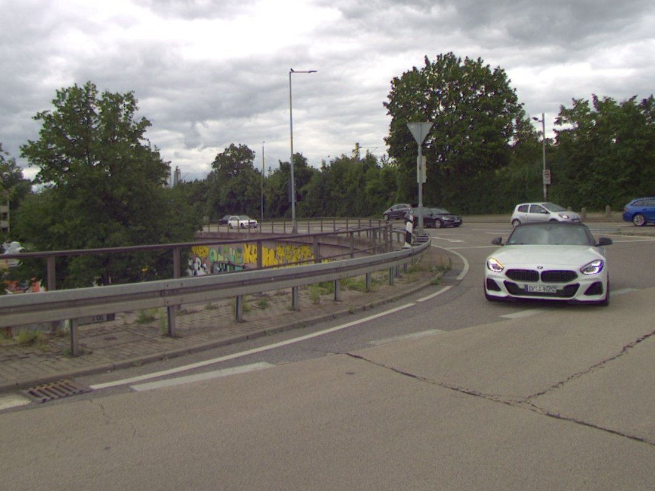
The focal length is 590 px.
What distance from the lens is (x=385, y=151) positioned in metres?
76.3

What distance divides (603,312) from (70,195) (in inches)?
1017

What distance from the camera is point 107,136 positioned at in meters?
26.8

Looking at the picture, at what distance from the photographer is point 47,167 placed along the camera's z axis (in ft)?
90.7

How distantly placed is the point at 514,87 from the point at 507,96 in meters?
1.72

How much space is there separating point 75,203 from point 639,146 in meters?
41.7

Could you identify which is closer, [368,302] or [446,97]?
[368,302]

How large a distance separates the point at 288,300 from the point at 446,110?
2091 inches

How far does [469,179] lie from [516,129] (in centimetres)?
640

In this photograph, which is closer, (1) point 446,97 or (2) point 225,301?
(2) point 225,301

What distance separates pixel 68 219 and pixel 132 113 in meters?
6.35

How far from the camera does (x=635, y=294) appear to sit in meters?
11.1

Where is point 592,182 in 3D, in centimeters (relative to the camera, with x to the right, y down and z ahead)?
(2122, -503, 5207)

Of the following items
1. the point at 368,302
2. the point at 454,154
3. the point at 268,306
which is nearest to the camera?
the point at 268,306

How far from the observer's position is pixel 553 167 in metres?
55.3

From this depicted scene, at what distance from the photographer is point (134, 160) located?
26.0 metres

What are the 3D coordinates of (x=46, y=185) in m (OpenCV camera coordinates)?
(-14.56, -2.96, 28.91)

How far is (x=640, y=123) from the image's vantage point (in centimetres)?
4853

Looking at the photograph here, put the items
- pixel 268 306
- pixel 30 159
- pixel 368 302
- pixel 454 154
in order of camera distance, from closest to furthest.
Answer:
pixel 268 306 < pixel 368 302 < pixel 30 159 < pixel 454 154

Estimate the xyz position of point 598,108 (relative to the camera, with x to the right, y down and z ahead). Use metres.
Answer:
(21.90, -10.89, 52.16)

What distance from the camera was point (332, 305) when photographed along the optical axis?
9.63 meters

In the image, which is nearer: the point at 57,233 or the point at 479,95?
the point at 57,233

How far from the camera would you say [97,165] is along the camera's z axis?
29769 millimetres
